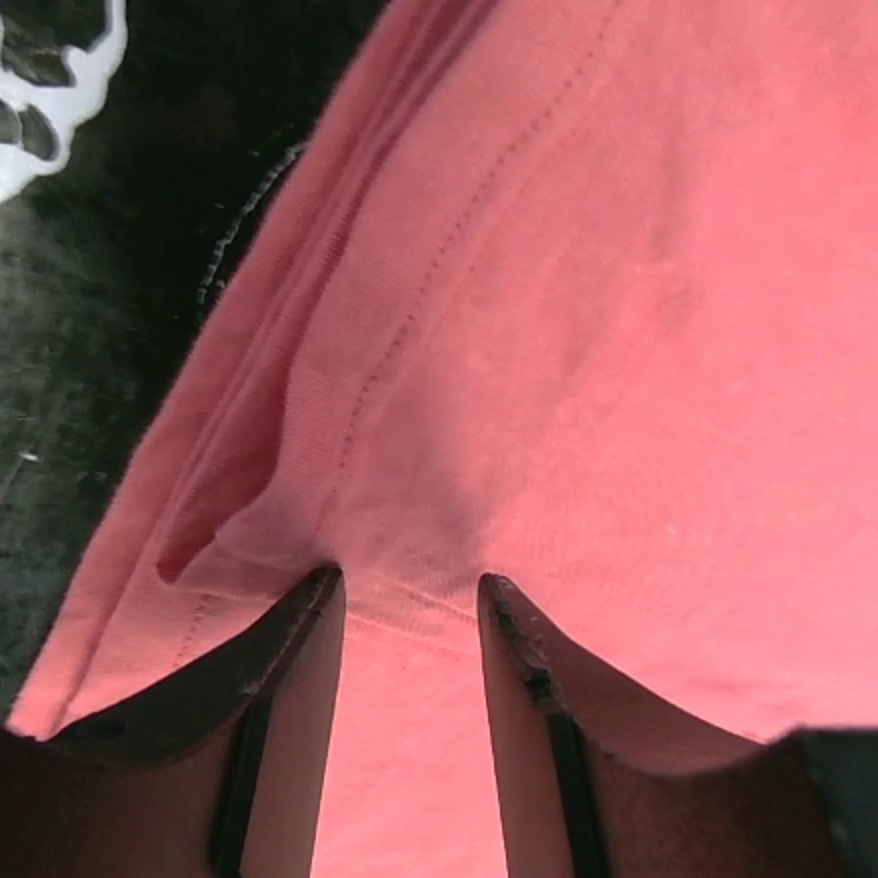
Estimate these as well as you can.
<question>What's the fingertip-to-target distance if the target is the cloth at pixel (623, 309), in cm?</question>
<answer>6.5 centimeters</answer>
